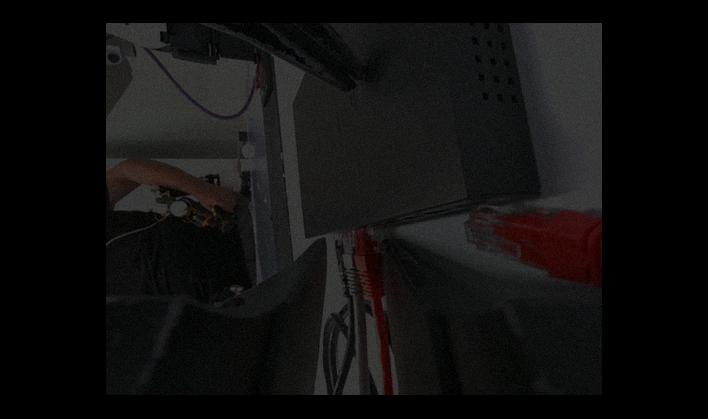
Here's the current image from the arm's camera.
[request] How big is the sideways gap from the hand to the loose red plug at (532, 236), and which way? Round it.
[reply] Right by 5 cm
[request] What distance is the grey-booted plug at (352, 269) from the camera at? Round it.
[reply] 16 cm
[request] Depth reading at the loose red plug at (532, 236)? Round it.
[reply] 8 cm
